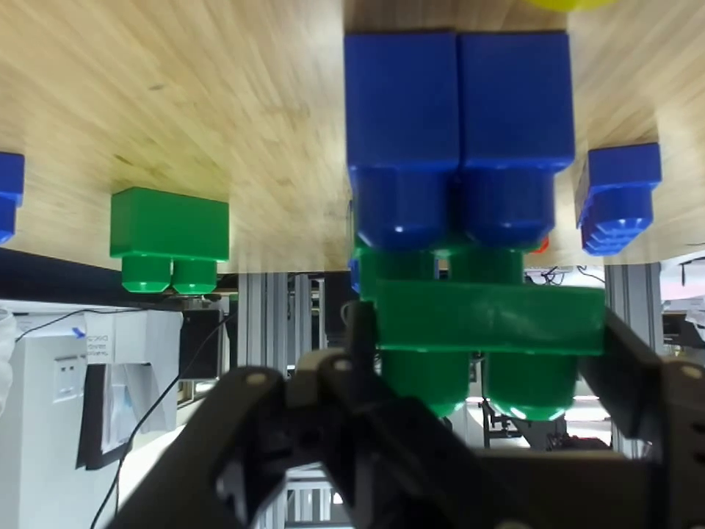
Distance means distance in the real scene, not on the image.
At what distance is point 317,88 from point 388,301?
0.083m

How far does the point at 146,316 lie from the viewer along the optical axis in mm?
1216

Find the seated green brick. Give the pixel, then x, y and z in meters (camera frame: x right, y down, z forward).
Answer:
(405, 268), at (0.016, 0.001, 0.159)

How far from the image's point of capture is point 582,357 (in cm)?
15.9

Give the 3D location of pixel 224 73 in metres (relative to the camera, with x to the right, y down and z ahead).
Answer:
(-0.040, -0.059, 0.171)

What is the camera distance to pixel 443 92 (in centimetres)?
14.3

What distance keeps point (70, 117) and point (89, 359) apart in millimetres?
1074

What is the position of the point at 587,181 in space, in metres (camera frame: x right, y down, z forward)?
(0.114, -0.040, 0.256)

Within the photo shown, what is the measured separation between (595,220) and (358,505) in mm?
204

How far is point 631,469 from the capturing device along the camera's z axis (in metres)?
0.091

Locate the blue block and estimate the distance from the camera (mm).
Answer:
[451, 104], 143 mm

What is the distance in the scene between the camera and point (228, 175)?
285 millimetres

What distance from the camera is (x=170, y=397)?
51.72 inches

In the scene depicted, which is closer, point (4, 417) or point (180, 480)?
point (180, 480)

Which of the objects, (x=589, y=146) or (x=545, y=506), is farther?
(x=589, y=146)

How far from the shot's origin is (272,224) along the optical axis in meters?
0.422

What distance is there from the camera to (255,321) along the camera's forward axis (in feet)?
3.343

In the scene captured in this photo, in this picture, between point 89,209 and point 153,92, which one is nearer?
point 153,92

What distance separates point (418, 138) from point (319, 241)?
37.0cm
